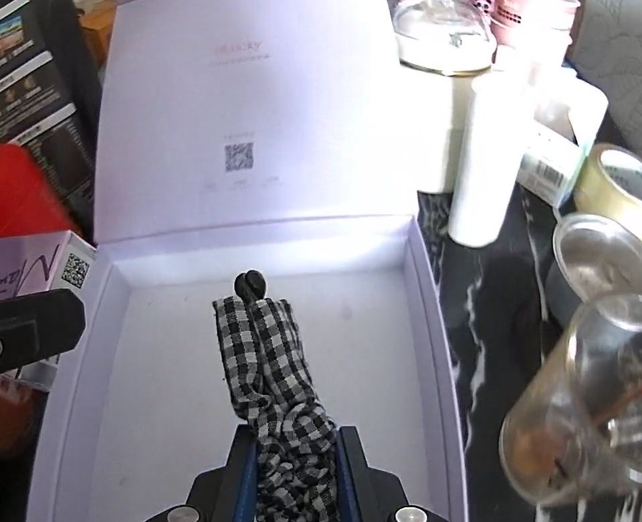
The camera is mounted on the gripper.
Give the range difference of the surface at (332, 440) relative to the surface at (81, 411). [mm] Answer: -113
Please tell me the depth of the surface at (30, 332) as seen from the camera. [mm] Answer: 83
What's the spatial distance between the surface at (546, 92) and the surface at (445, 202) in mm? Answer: 147
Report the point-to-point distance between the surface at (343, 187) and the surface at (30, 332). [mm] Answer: 206
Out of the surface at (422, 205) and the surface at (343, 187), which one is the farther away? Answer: surface at (422, 205)
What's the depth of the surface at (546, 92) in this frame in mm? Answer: 313
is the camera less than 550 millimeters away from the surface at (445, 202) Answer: Yep.
